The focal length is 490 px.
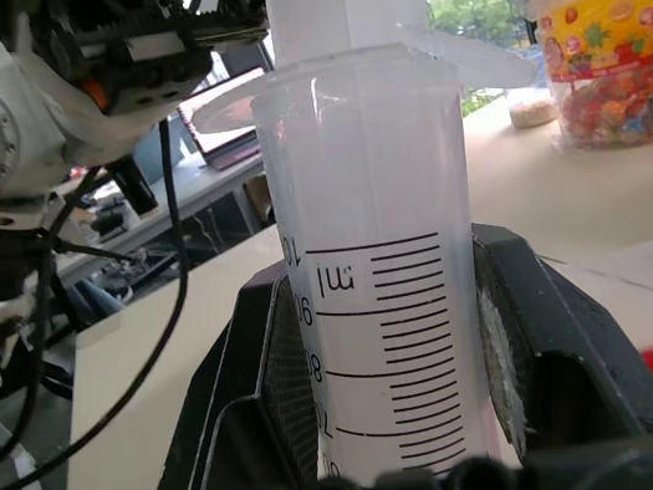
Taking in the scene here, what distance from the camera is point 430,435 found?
8.3cm

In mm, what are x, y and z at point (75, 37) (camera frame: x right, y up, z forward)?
(-75, 62, 146)

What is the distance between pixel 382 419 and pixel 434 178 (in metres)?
0.041

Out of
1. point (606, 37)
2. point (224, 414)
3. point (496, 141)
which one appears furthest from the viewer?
point (496, 141)

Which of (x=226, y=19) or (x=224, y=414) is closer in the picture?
(x=224, y=414)

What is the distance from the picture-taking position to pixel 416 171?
74 millimetres

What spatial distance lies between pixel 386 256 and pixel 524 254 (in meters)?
0.022

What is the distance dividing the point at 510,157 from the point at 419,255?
1.711 feet

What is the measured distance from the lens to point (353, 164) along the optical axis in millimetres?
73

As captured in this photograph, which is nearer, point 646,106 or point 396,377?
point 396,377

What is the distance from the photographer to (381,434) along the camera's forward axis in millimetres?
83

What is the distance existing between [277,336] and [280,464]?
0.018m

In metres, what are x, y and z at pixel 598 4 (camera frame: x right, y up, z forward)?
(0.246, 0.217, 0.429)

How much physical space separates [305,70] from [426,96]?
0.060ft

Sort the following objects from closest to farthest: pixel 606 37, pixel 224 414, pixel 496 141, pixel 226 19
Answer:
1. pixel 224 414
2. pixel 226 19
3. pixel 606 37
4. pixel 496 141

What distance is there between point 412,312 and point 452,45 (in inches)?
1.63

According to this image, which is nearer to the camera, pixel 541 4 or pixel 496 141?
pixel 541 4

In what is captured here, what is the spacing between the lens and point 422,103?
0.238ft

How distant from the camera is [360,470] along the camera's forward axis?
8.6 centimetres

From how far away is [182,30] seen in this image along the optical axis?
160 mm

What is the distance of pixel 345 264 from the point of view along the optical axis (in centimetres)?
7.6

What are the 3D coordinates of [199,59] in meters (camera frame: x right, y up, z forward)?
(-0.044, 0.065, 0.172)

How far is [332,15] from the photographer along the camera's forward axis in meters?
0.076
